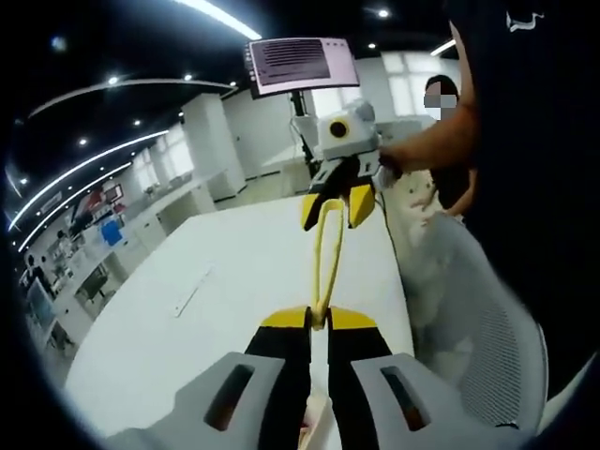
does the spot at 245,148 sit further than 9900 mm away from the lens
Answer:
no
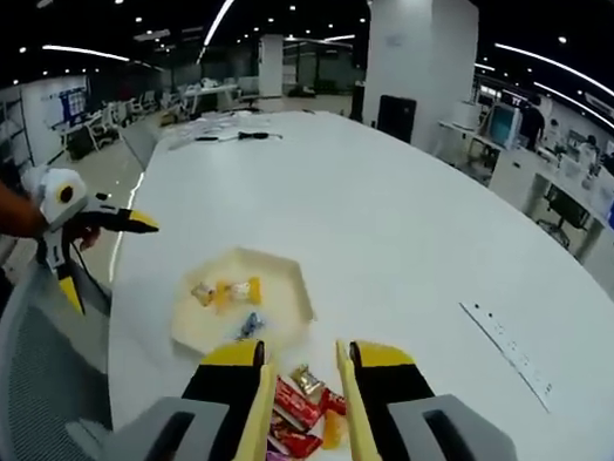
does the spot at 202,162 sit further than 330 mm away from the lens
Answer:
yes
